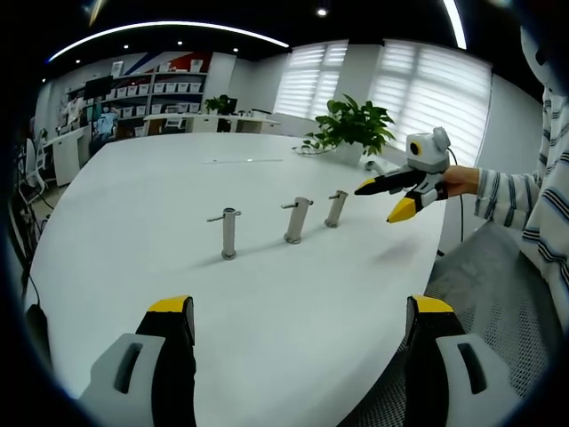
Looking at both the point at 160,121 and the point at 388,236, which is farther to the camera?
the point at 160,121

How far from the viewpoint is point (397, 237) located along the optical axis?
1.188 ft

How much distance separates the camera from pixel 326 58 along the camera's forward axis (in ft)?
8.534

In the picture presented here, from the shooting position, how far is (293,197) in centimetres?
40.9

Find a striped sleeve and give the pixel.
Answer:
(525, 200)

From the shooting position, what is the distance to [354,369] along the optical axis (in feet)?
0.410

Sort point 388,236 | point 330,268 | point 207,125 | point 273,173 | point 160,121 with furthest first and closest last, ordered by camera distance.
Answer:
point 160,121 → point 207,125 → point 273,173 → point 388,236 → point 330,268

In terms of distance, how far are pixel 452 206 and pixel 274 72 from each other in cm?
477.5

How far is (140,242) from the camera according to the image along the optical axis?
0.185 metres

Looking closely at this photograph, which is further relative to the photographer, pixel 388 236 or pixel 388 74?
pixel 388 74

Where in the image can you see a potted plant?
(355, 129)

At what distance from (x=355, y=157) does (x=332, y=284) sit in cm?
80.6

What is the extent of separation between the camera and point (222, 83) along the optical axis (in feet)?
13.035

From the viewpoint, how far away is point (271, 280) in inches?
7.98

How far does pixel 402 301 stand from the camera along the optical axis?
210 millimetres

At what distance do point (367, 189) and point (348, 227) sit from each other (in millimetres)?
90

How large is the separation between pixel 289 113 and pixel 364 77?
185.7 cm

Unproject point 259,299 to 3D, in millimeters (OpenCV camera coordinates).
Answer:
(-39, 83, 177)

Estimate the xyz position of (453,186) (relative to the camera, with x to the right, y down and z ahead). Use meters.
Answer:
(0.280, -0.056, 0.248)
